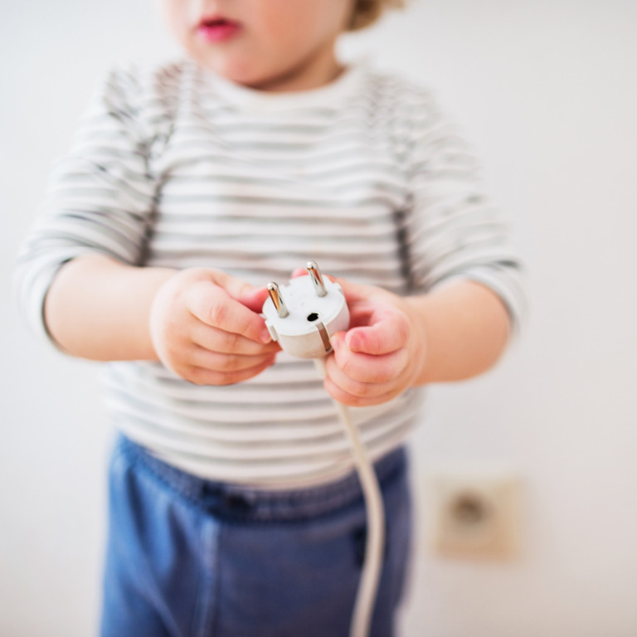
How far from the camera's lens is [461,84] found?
613 millimetres

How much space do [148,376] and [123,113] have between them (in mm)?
229

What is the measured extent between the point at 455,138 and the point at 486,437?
1.20 feet

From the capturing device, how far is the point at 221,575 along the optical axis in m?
0.47

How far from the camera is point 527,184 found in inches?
24.0

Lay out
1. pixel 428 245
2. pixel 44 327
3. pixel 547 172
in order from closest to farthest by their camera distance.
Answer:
1. pixel 44 327
2. pixel 428 245
3. pixel 547 172

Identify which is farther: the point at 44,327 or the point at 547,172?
the point at 547,172

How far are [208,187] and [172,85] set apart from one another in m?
0.13

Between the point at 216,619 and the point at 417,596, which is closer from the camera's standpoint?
the point at 216,619

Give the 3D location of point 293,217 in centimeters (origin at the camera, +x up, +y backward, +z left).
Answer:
(8, -45, 2)

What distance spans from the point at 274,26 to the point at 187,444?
1.16 ft

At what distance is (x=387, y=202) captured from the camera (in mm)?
473

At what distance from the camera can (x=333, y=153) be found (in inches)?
18.5

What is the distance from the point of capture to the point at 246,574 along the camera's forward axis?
470 mm

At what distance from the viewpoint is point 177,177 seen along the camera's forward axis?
0.45 m

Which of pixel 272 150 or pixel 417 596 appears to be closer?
pixel 272 150

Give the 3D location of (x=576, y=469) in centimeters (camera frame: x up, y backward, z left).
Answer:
(-18, -65, -31)

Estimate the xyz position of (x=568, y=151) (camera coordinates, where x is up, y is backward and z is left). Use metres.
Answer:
(0.19, -0.60, -0.28)

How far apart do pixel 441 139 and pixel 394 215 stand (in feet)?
0.27

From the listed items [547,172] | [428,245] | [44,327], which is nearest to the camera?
[44,327]

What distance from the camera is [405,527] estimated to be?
549 millimetres

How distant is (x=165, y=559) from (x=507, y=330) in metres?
0.36

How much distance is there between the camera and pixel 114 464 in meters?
0.52
